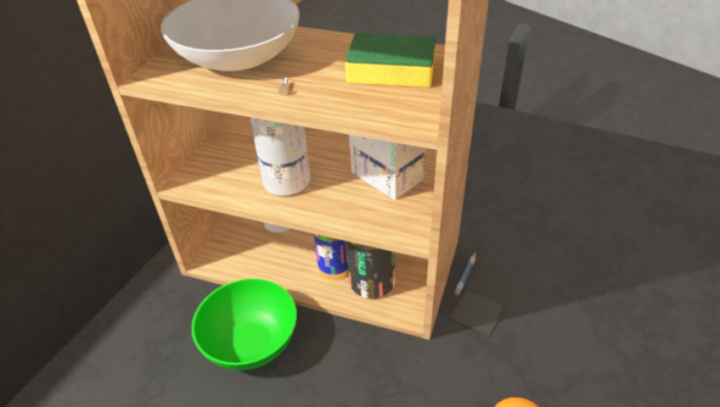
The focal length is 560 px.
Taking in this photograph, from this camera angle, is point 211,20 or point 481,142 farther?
point 481,142

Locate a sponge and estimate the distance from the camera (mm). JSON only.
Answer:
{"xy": [390, 59], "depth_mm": 657}

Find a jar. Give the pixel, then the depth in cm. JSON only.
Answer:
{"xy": [281, 156], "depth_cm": 74.8}

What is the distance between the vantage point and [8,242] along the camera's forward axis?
0.917 m

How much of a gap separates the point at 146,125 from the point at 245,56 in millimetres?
198

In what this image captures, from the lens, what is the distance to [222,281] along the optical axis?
0.921 meters

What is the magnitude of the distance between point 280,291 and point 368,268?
0.138 m

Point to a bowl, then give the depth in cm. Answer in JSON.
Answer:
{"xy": [244, 323], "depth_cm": 86.5}

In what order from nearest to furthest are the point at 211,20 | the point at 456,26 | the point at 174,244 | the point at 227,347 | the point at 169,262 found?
the point at 456,26 < the point at 211,20 < the point at 227,347 < the point at 174,244 < the point at 169,262

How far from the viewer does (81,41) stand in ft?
3.070

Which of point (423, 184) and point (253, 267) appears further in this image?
point (253, 267)

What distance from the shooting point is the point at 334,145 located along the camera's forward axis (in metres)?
0.887

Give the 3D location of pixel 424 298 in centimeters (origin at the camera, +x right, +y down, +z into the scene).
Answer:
(10.0, 14.8, 88.2)

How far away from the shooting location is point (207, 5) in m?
0.768

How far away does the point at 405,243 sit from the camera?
2.389 ft

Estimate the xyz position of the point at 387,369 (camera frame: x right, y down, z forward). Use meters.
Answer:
(0.039, 0.237, 0.805)

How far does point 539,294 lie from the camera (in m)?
0.893

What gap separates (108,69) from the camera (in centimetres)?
68.1

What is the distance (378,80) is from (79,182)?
635 mm

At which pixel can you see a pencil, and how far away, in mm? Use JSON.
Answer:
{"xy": [464, 275], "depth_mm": 915}

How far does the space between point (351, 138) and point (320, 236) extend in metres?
0.160
